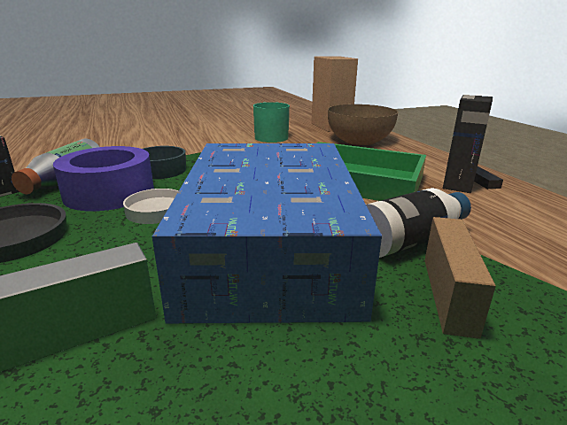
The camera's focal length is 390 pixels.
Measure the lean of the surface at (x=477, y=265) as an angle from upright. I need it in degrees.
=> 90
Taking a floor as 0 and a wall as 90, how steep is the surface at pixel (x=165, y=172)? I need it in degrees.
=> 85
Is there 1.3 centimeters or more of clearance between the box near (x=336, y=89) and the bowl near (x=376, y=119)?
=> yes
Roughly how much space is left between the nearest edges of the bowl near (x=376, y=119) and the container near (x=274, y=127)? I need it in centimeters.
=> 7.4
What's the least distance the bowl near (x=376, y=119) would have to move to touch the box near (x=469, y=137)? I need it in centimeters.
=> 16.2
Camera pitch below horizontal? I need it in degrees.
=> 25
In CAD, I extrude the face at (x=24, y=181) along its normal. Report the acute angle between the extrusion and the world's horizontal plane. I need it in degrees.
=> 0
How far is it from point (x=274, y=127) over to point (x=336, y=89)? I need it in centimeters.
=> 16.6
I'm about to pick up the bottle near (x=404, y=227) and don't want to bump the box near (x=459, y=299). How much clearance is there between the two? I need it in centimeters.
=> 0.9
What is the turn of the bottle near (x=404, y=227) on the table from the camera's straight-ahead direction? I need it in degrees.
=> 60
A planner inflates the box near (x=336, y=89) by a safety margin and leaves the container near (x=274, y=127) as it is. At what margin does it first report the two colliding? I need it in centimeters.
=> 9.6
